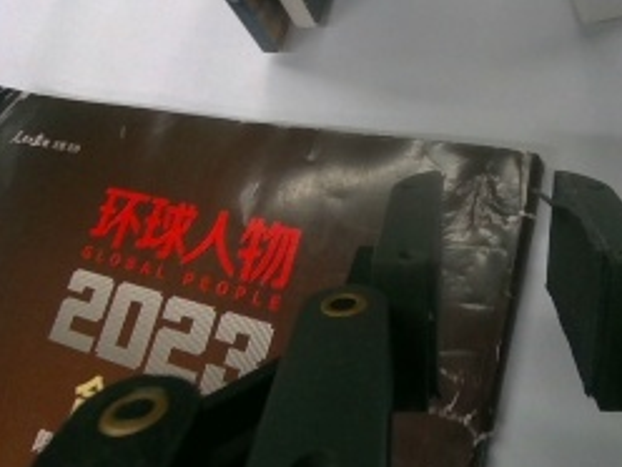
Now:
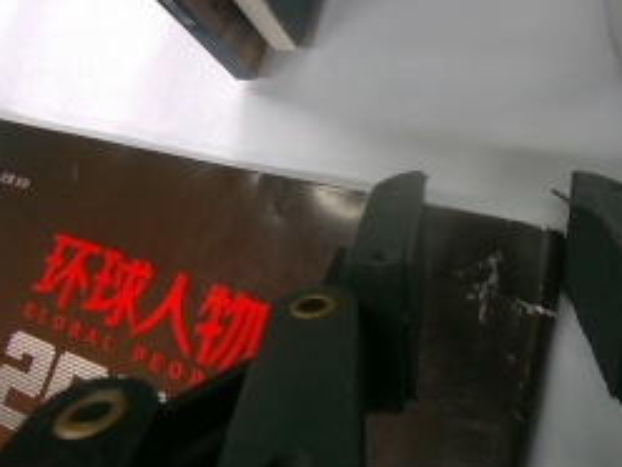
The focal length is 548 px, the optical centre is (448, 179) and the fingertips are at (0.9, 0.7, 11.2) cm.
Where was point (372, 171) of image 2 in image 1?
[382, 123]
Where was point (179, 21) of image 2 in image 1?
out of view
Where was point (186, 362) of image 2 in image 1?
[232, 281]
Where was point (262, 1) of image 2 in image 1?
out of view
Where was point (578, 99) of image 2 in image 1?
[546, 57]
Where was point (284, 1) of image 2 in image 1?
out of view
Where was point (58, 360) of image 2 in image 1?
[117, 290]
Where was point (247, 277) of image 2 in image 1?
[281, 210]
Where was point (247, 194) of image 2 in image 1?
[277, 146]
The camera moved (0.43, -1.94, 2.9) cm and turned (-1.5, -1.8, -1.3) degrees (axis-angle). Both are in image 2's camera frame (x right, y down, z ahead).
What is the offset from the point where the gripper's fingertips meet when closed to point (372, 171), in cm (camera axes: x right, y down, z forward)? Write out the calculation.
Match in image 1: (382, 123)
Lens distortion: small
With the camera's turn undone = (382, 123) rotated by (1.5, 1.8, 1.3) degrees = (401, 107)
Parallax in y = 107 − 171 = -64 px
Pixels from centre = 107 − 179 = -72 px
Depth = (focal length × move down − pixels from centre × move ahead) / parallax = (548 × (-1.94) − (-72) × 2.9) / (-64) = (-1063.12 − (-208.8)) / (-64) = -854.32 / (-64) = 13.3 cm
Right of the camera = (x − centre x) × depth / focal length = (372 − 448) × 13.3 / 548 = -1.8 cm
Down from the camera = (y − centre y) × depth / focal length = (171 − 179) × 13.3 / 548 = -0.2 cm
Offset = (right, down, depth) − fingertips = (-1.8, -0.2, 13.3) − (0.9, 0.7, 11.2) = (-2.7, -0.9, 2.1) cm
Between the fingers? no
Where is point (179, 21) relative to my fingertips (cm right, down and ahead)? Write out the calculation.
Match in image 1: out of view, so can't triangulate
Estimated depth ≈ 12.0 cm
Right of the camera = (x − centre x) × depth / focal length = (179 − 448) × 12.0 / 548 = -5.9 cm
Down from the camera = (y − centre y) × depth / focal length = (21 − 179) × 12.0 / 548 = -3.5 cm
Offset = (right, down, depth) − fingertips = (-5.9, -3.5, 12.0) − (0.9, 0.7, 11.2) = (-6.8, -4.2, 0.8) cm
Between the fingers? no
